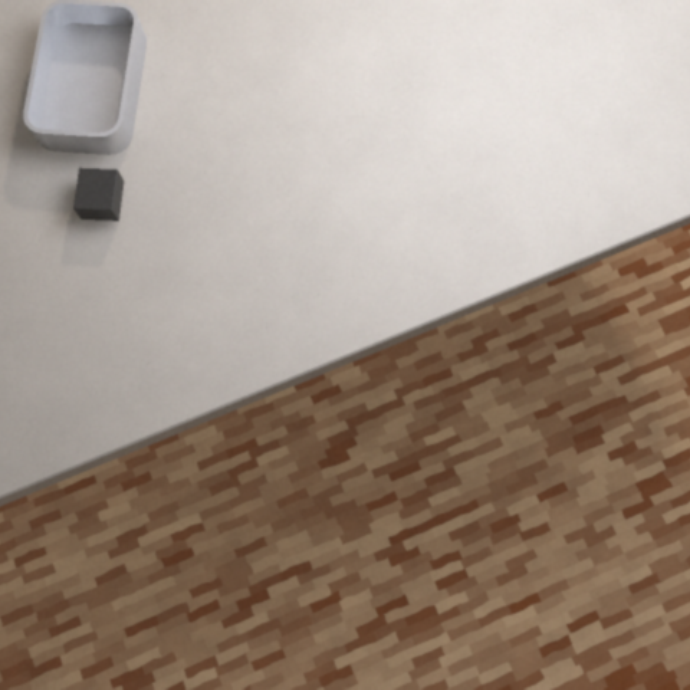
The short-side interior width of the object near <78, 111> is 9.0 cm.
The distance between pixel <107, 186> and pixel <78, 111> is 10.7 cm.
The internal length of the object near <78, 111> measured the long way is 14.3 cm.
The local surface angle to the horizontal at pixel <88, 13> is 90°.
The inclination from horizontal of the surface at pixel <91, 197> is 0°.
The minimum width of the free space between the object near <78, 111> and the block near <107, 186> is 2.8 cm.
